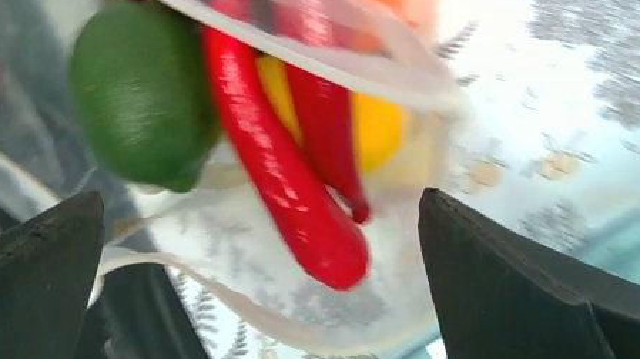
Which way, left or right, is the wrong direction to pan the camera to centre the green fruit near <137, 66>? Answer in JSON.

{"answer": "right"}

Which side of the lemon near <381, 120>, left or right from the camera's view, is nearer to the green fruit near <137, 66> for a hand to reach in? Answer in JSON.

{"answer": "left"}

